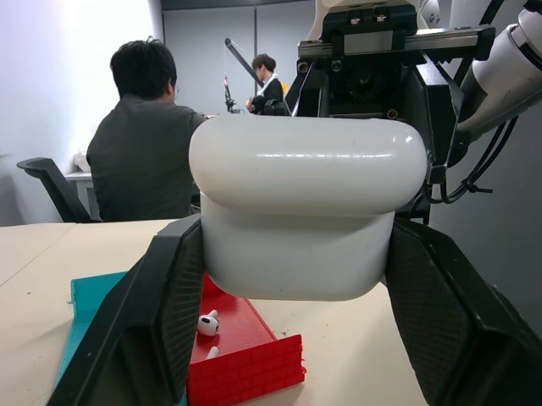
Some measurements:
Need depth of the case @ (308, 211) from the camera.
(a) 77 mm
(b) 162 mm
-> a
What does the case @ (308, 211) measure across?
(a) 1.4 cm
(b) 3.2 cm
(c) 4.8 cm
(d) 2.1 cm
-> c
